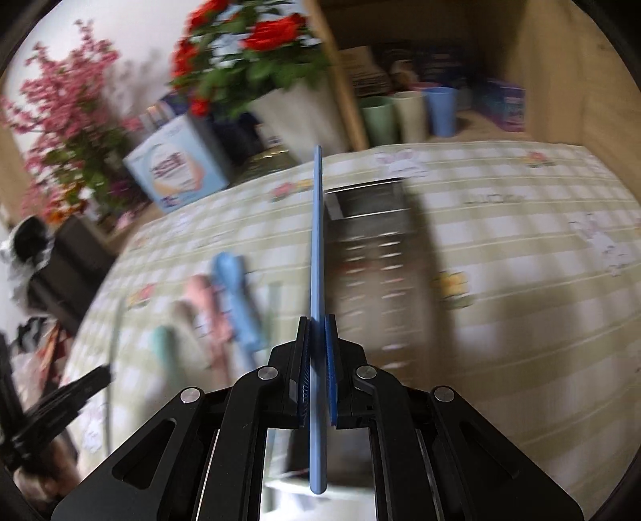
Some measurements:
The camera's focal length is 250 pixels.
Q1. I want the one farther from the camera, pixel 310,108 or the steel tray at 385,241.
A1. Pixel 310,108.

Q2. depth from camera for pixel 351,451
Roughly is fine.
A2. Roughly 5 inches.

Q3. Distance of the blue chopstick at 317,241 from the lens? Roughly is fine.
A3. Roughly 6 inches.

